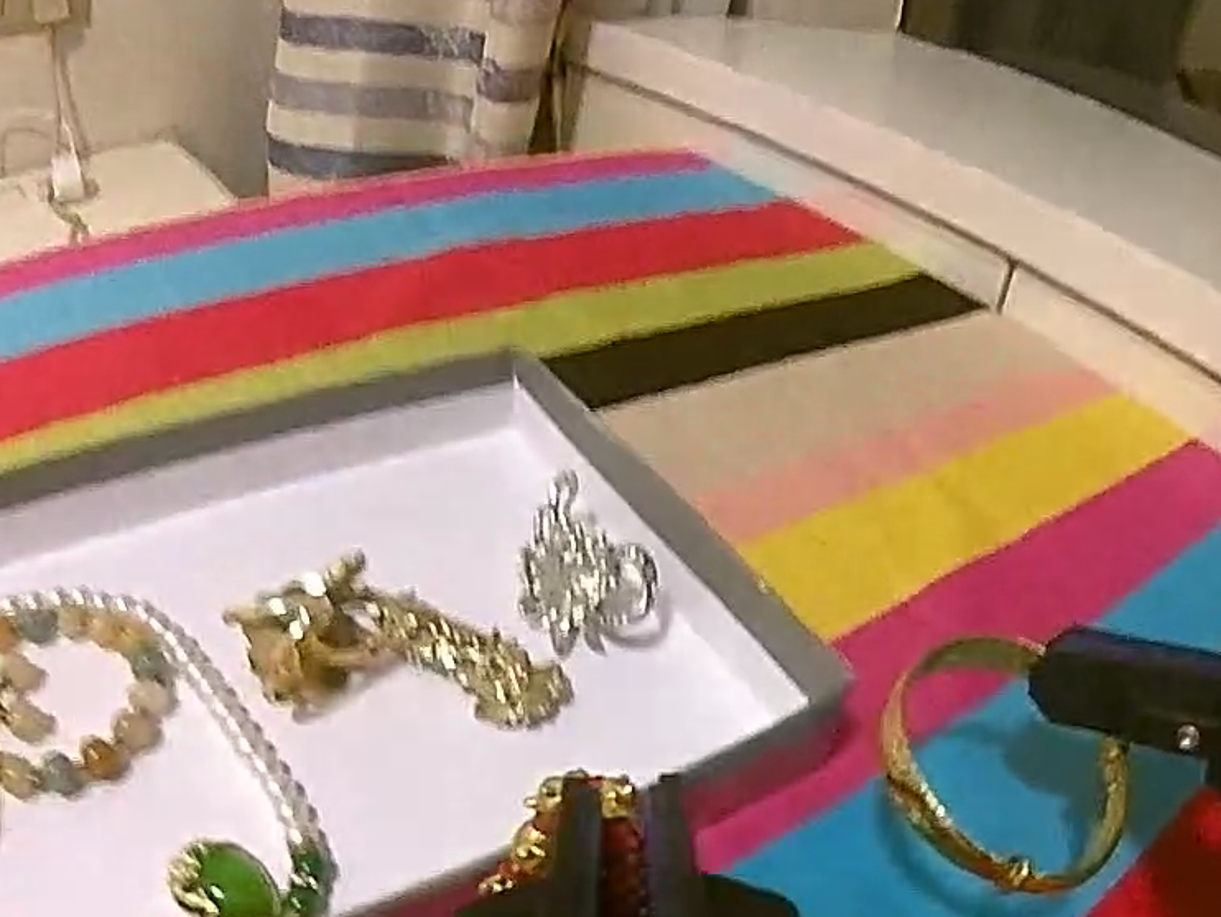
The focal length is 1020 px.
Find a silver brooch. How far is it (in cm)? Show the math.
Position in the image: (588, 588)
Endpoints: (533, 530), (630, 631)
Span in the image = sqrt((630 - 533)^2 + (631 - 530)^2) = 140 px
Actual span: about 4.1 cm
Distance = focal length * actual span / span in the image = 1020 * 4.1 / 140 = 29.9 cm
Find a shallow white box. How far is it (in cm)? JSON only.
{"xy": [423, 470], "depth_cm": 32.7}
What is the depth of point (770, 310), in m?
0.465
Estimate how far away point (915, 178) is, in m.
0.524
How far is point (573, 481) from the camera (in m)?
0.300
